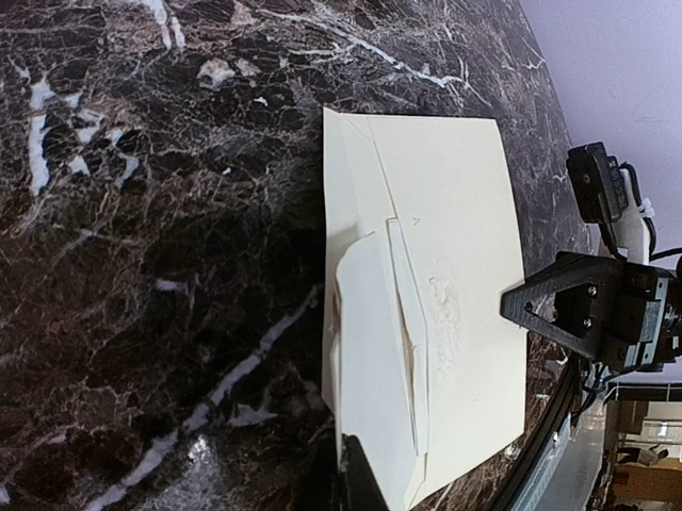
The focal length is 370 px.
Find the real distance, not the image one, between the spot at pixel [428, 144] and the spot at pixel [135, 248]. Around 159 millimetres, point to point.
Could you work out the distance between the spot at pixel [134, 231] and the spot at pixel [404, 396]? Roughly 142 millimetres.
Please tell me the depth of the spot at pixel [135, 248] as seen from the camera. Maybe 104 millimetres.
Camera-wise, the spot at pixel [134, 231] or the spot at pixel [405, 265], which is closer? the spot at pixel [134, 231]
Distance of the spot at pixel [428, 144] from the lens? Maybe 194 millimetres.
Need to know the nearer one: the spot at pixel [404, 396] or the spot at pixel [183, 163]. The spot at pixel [183, 163].
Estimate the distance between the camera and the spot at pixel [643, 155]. Depth: 467 millimetres.
